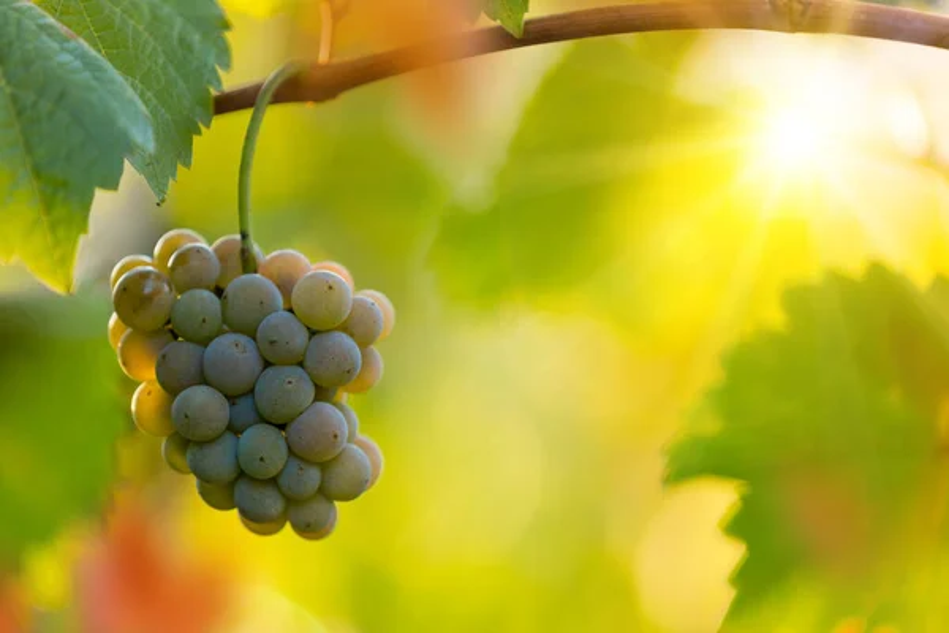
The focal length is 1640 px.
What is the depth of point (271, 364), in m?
0.416
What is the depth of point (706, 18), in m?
0.406
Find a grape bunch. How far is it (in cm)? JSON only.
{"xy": [252, 375], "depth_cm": 41.0}
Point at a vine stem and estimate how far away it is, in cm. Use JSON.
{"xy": [252, 151], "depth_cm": 42.4}
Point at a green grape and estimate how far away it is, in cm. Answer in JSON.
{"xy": [233, 364], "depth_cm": 40.6}
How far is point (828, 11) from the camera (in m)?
0.411
